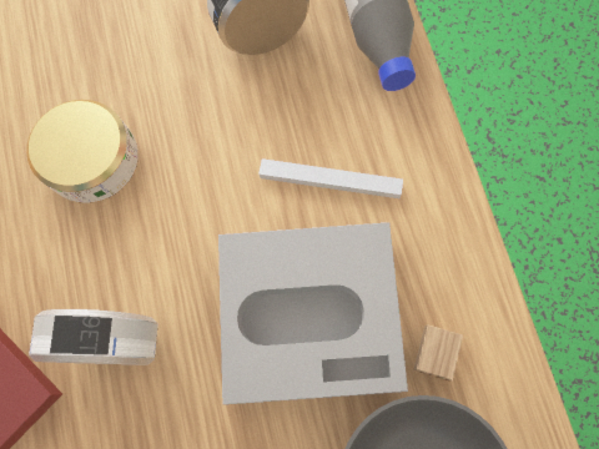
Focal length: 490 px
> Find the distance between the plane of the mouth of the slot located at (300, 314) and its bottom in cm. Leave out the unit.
2.3
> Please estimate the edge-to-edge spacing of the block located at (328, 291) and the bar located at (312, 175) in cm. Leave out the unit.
3.5
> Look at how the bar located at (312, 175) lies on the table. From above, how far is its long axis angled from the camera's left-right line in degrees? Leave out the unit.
10
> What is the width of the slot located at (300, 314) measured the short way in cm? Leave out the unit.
4.3
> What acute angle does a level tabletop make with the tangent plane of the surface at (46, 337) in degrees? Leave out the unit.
23
